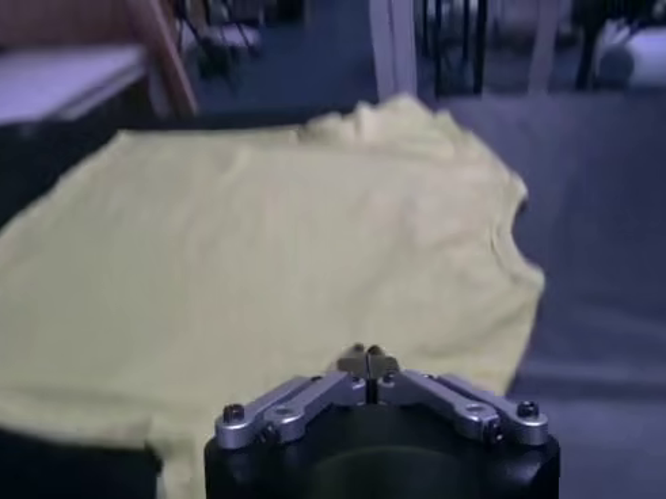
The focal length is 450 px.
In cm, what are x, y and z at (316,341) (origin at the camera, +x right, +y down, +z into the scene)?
(-1.4, 7.8, 37.8)

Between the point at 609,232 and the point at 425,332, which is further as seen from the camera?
the point at 609,232

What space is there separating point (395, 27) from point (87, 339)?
1.076 meters

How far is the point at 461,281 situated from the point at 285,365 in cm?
17.5

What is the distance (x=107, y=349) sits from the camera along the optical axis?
1.350 ft

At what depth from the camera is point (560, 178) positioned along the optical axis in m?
0.543

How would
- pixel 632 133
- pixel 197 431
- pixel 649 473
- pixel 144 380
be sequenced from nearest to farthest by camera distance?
pixel 649 473 < pixel 197 431 < pixel 144 380 < pixel 632 133

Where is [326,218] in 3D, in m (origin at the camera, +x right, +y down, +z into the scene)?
(-0.008, -0.034, 0.509)

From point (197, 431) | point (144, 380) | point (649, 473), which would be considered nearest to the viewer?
point (649, 473)

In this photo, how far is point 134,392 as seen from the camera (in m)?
0.362

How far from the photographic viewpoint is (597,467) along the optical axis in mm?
262

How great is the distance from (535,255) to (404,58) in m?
0.938

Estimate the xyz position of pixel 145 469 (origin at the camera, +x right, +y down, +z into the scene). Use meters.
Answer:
(-0.130, 0.153, 0.309)

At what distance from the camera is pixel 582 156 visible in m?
0.579

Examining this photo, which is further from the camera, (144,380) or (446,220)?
(446,220)

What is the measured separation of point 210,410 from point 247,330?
86mm

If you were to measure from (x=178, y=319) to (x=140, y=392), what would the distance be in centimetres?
8.4

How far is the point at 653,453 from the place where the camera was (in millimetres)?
263

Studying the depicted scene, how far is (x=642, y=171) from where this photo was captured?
20.82 inches

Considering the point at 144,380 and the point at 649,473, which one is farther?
the point at 144,380

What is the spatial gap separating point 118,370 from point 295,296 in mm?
166

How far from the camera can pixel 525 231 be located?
0.467 metres

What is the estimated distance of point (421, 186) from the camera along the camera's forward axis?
527 mm
